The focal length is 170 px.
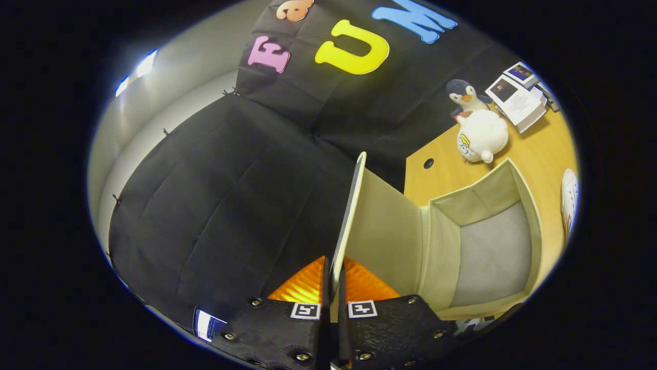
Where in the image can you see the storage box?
[534,221]

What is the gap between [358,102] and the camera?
71.8cm

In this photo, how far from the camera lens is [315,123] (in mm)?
923

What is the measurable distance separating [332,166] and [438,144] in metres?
0.584

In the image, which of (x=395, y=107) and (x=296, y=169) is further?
(x=296, y=169)

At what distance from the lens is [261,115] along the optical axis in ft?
2.855

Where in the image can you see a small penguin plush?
(464, 97)

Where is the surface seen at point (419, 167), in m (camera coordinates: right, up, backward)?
(0.402, 0.130, -0.708)

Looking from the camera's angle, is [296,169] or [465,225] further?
[296,169]

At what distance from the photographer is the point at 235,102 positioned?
83.4 centimetres

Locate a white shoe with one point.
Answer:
[569, 200]

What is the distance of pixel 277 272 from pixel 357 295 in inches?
27.44

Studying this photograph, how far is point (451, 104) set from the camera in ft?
1.675

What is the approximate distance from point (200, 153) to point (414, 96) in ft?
3.558

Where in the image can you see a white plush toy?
(482, 136)

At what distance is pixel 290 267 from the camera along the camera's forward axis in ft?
2.202

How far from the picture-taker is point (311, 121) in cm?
91.5

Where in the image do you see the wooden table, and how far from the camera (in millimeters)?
(441,149), 603 millimeters

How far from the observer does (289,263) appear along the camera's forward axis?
0.678m

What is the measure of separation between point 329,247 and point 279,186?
0.431m

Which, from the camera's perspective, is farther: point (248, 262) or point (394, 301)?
point (248, 262)

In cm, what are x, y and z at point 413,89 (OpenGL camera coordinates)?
(35.1, 51.4, -54.4)
